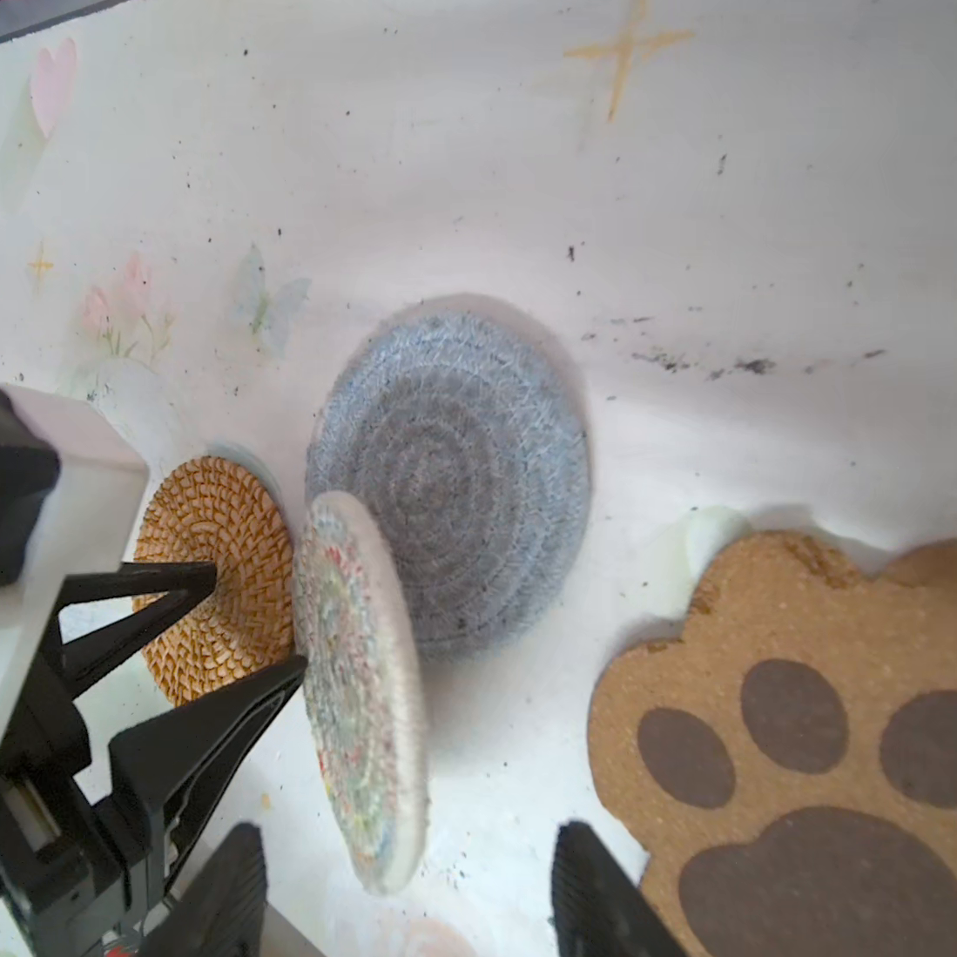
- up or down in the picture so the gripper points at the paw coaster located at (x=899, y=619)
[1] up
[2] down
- [1] up
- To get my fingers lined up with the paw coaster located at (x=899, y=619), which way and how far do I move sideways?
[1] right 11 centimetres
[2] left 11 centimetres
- [1] right 11 centimetres
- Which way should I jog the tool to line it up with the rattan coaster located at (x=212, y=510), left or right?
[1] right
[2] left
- [2] left
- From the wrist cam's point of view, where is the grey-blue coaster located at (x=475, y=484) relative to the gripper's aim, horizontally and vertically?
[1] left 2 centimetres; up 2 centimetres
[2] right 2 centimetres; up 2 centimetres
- [2] right 2 centimetres; up 2 centimetres
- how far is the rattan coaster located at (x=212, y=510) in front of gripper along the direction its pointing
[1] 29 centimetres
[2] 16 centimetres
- [2] 16 centimetres
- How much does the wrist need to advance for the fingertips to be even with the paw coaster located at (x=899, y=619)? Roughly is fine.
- 4 centimetres.
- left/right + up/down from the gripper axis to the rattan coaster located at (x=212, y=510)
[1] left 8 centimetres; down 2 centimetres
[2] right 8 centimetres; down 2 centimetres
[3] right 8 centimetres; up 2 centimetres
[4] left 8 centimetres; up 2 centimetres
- [1] left 8 centimetres; down 2 centimetres
